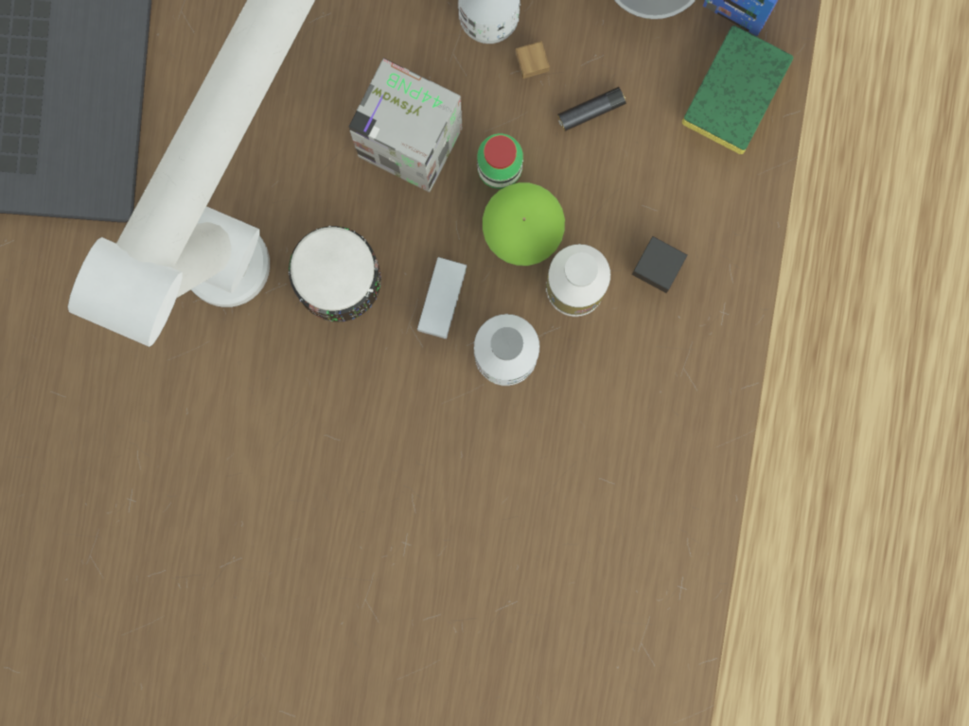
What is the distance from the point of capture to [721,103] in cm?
271.8

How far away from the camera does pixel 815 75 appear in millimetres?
3708

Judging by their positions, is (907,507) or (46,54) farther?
(907,507)

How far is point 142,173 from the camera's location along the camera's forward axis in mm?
2748

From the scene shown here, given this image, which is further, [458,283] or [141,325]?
[458,283]

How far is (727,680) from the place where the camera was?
3.656 metres

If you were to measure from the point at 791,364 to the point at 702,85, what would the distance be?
101.7 centimetres

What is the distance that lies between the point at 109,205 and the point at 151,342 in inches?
21.16

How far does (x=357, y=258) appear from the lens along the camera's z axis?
8.630 feet

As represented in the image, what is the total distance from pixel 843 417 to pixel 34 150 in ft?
4.356

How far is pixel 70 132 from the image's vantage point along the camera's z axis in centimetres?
273.9

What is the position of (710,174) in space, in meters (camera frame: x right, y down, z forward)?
(0.217, -0.182, 2.748)

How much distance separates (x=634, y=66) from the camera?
9.038 feet

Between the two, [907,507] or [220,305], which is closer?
[220,305]

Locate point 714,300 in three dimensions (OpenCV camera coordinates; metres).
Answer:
(0.221, -0.060, 2.740)

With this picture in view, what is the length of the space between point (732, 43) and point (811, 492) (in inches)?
42.39

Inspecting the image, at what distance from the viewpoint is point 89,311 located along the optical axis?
2.203m
